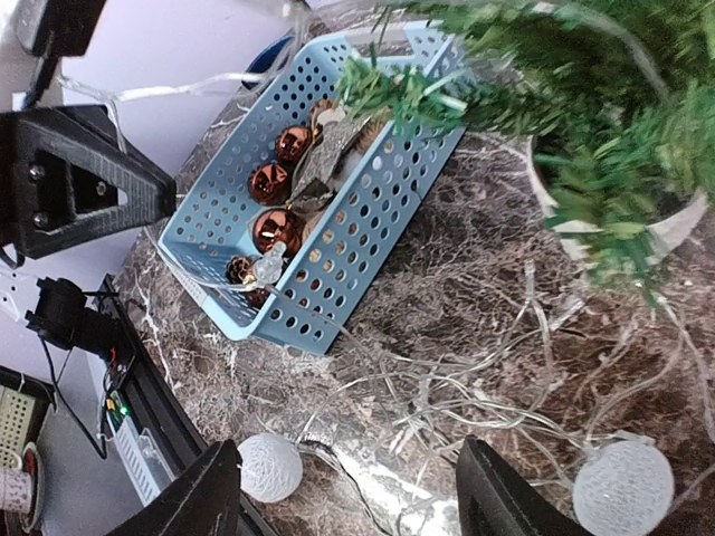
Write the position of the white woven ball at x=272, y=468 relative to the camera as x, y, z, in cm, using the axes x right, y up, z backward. -5.0, -13.3, -22.8
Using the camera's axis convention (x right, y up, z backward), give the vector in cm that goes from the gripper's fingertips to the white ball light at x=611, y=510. 13.5, -7.3, -4.3
